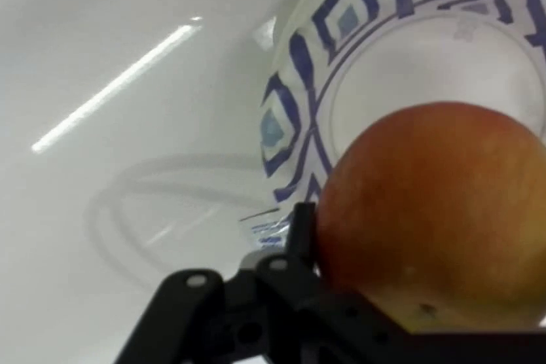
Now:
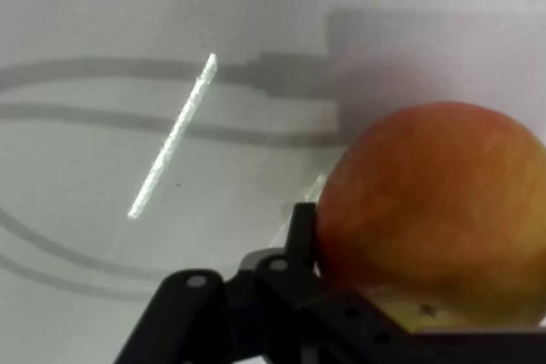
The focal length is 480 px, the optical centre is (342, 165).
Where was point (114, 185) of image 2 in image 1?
out of view
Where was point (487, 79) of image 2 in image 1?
[135, 112]
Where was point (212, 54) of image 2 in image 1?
out of view
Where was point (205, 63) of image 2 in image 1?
out of view
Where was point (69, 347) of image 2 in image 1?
out of view
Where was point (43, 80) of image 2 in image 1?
out of view
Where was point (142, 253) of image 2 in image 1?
out of view
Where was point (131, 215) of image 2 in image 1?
out of view
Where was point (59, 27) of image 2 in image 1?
out of view
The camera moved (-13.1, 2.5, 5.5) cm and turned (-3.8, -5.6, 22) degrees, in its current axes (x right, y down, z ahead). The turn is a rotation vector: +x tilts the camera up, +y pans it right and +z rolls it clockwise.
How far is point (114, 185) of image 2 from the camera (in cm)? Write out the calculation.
In image 1: out of view, so can't triangulate
Estimated depth ~ 17.8 cm
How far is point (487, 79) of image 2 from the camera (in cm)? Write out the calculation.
In image 1: (135, 112)
Lens distortion: small
Without the rotation = (135, 112) rotated by (3.8, 5.6, -22) degrees = (176, 153)
Disparity in x = 176 - 487 = -311 px
Pixels from centre = 176 - 342 = -166 px
Depth = (focal length * move right - pixels from centre * move ahead) / disparity = (480 * (-13.1) - (-166) * 5.5) / (-311) = (-6288 - (-913)) / (-311) = -5375 / (-311) = 17.3 cm
